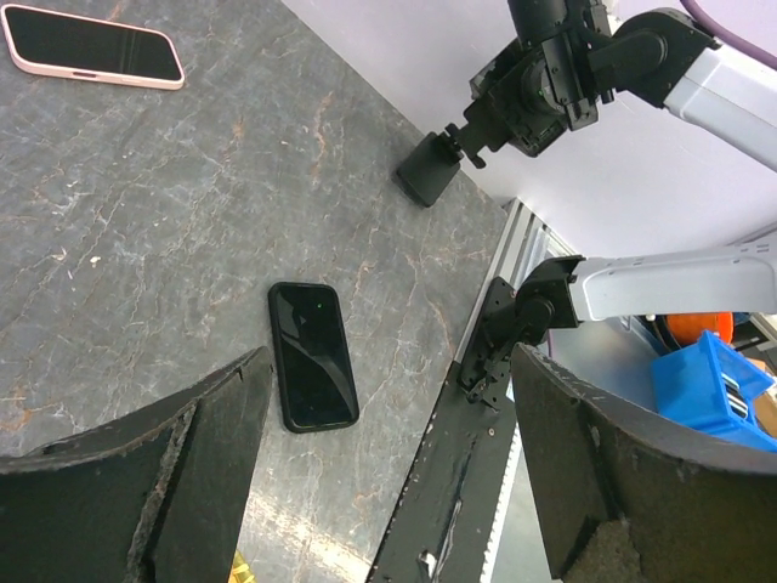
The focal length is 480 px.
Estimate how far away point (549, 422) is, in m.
0.11
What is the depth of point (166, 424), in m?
0.09
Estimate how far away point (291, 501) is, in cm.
40.6
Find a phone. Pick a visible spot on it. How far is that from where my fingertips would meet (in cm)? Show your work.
Where the fingertips would meet: pixel (390, 352), depth ≈ 14.9 cm
Phone: pixel (319, 401), depth ≈ 45.0 cm
Ahead = object depth - fingertip depth = 45.0 - 14.9 = 30.1 cm
Right of the fingertips ≈ -7.0 cm
Down from the fingertips ≈ 8.4 cm
Distance = √(ahead² + right² + down²) = √(30.1² + (-7.0)² + 8.4²) = 32.0 cm
